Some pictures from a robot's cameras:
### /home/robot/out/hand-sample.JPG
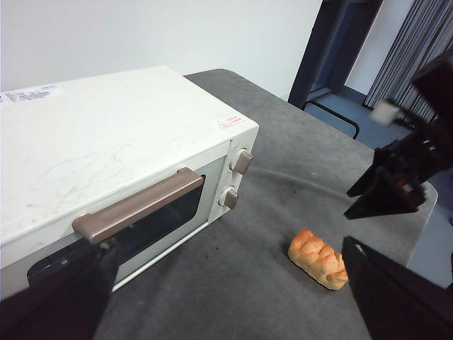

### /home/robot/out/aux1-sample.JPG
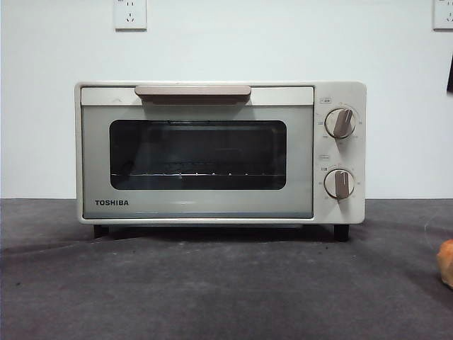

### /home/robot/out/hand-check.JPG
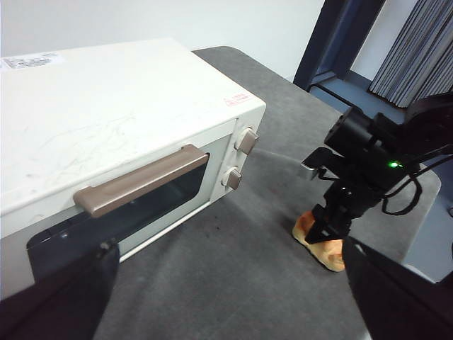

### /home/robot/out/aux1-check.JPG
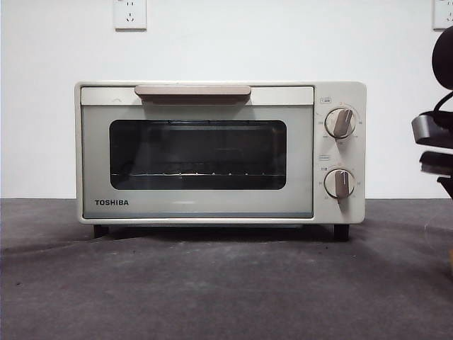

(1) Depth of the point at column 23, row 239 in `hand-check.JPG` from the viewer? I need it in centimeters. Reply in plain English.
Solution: The point at column 23, row 239 in `hand-check.JPG` is at a depth of 25.8cm.
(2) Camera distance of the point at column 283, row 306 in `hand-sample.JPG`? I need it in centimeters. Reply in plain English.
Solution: In camera coordinates, the point at column 283, row 306 in `hand-sample.JPG` has a depth of 47.9cm.
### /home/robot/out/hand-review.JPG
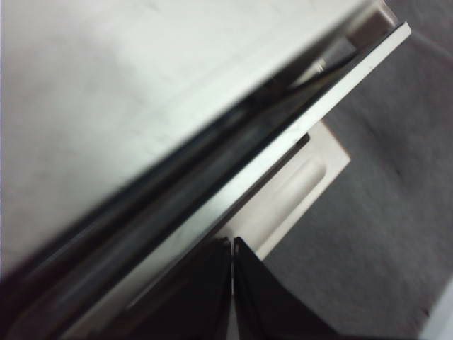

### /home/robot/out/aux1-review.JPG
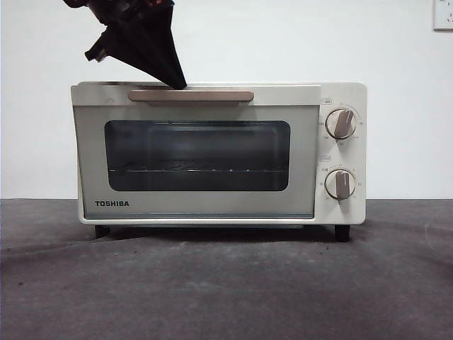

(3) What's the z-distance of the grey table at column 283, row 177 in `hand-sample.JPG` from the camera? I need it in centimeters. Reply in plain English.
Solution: The z-distance from the camera to the grey table at column 283, row 177 in `hand-sample.JPG` is 73.9cm.
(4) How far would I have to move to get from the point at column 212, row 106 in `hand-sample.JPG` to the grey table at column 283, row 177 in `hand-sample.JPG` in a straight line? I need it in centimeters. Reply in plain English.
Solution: The estimated distance from the grey table at column 283, row 177 in `hand-sample.JPG` to the point at column 212, row 106 in `hand-sample.JPG` is 32.6cm.
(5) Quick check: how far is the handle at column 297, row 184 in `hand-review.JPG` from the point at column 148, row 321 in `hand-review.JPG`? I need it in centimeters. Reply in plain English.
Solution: The 3D distance between the handle at column 297, row 184 in `hand-review.JPG` and the point at column 148, row 321 in `hand-review.JPG` comes to 8.3cm.
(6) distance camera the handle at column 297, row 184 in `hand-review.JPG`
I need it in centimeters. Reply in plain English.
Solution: The depth of the handle at column 297, row 184 in `hand-review.JPG` is 13.5cm.
